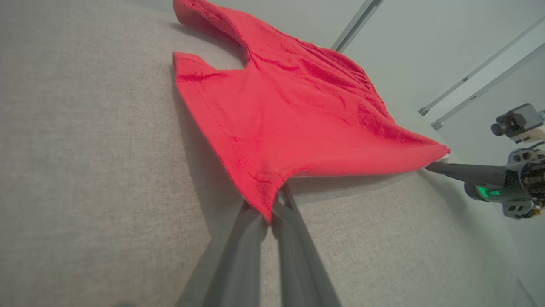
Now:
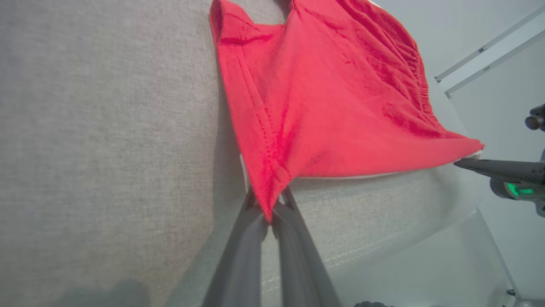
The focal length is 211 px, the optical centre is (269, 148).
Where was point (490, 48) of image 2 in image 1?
[473, 77]
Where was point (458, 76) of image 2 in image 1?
[446, 106]
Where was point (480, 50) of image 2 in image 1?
[464, 79]
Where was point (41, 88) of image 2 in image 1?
out of view
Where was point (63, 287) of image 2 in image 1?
out of view
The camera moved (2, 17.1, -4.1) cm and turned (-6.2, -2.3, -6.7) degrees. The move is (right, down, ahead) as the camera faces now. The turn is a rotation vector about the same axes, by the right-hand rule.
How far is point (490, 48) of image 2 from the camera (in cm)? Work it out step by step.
Same point in image 1: (473, 77)
Lens distortion: too large to triangulate
Estimated depth ≈ 105.6 cm
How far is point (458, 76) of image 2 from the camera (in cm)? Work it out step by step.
Same point in image 1: (446, 106)
Lens distortion: too large to triangulate
Estimated depth ≈ 119.8 cm
